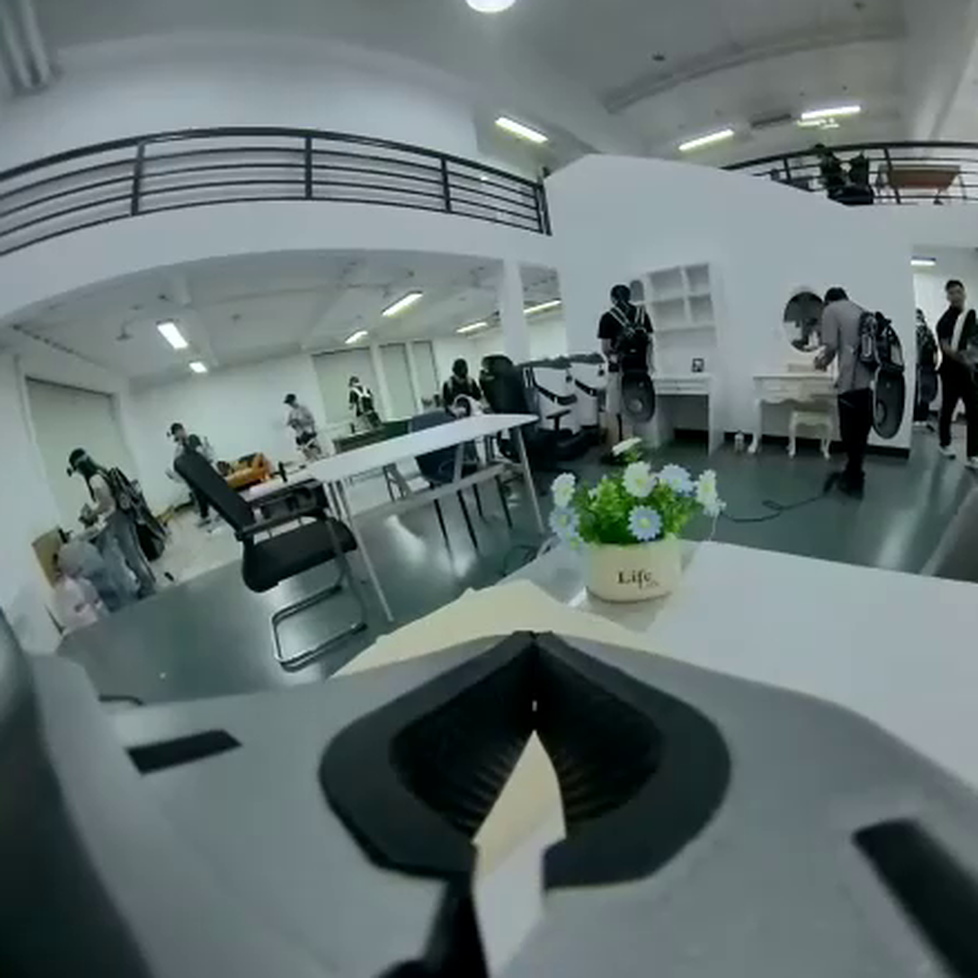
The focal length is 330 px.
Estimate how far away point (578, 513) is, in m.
0.377
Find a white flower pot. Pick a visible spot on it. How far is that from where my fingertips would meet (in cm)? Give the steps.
Where the fingertips would meet: pixel (513, 624), depth ~ 10.7 cm
White flower pot: pixel (633, 571), depth ~ 38.7 cm
Forward = object depth - fingertip depth = 38.7 - 10.7 = 28.0 cm
Right of the fingertips ~ 12.8 cm
Down from the fingertips ~ 7.4 cm
Total distance = sqrt(forward**2 + right**2 + down**2) = sqrt(28.0**2 + 12.8**2 + 7.4**2) = 31.7 cm
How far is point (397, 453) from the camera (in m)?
1.524
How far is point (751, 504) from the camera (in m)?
2.066
